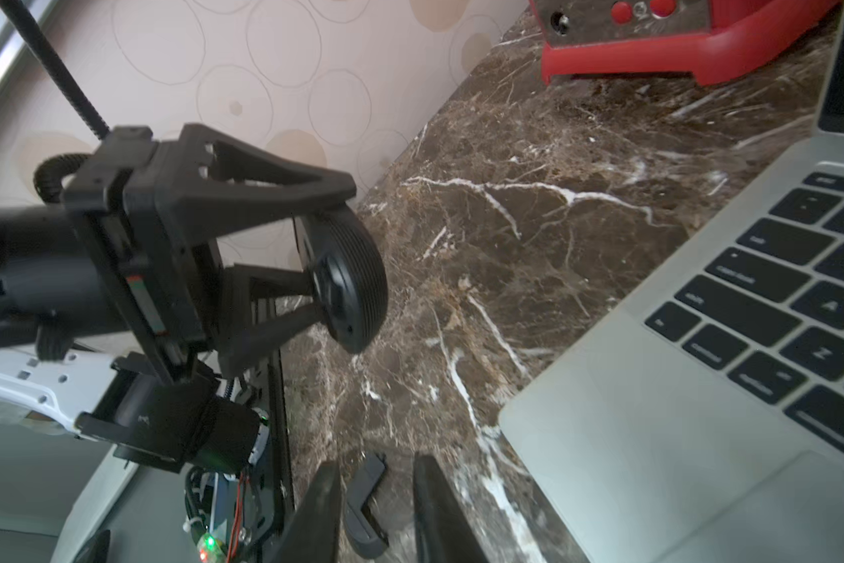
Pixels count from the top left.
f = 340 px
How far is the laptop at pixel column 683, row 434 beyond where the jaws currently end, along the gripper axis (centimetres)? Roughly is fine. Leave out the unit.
4
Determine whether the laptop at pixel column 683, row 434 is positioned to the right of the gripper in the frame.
yes
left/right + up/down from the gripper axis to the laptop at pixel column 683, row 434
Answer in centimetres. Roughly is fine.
right by 13 and down by 3
